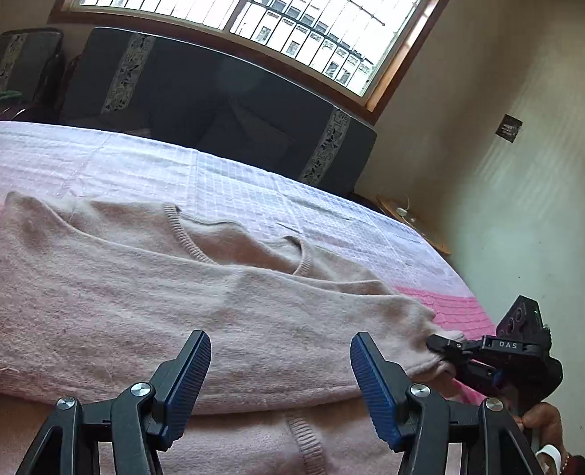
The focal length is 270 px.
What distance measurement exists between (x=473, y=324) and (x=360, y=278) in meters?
0.350

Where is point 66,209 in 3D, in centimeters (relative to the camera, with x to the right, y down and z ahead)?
(-20.3, -3.2, 18.5)

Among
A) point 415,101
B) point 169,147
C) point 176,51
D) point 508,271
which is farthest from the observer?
point 415,101

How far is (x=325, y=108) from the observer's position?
1273mm

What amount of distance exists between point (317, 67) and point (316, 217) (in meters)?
1.499

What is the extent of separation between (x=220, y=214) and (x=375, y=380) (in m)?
0.288

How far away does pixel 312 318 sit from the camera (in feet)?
0.724

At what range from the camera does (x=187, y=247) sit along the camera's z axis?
235 mm

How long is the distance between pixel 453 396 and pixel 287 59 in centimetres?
160.8

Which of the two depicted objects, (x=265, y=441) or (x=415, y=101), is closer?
(x=265, y=441)

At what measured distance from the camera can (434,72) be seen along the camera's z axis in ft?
4.707

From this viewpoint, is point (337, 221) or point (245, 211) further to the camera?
point (337, 221)

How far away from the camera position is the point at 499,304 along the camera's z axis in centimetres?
125.3

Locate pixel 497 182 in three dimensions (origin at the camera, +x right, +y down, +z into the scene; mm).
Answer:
(1346, -398, 1404)

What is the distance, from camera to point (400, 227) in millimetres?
747

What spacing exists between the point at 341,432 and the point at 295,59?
1.702 meters

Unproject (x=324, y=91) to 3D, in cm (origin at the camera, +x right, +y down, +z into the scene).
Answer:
(18.7, -83.3, 139.4)

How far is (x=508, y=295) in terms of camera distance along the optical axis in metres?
1.218

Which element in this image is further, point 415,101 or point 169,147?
point 415,101

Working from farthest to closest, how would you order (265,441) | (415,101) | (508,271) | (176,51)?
(415,101) > (508,271) > (176,51) > (265,441)

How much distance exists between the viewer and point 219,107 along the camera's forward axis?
1096 millimetres

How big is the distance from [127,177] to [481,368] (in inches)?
19.73

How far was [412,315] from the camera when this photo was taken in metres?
0.295
